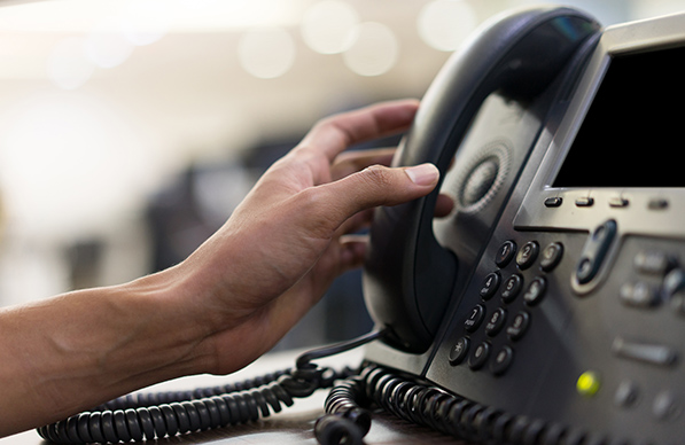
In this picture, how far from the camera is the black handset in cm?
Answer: 54.7
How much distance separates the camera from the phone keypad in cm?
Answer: 46.2
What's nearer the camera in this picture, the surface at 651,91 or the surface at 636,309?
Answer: surface at 636,309
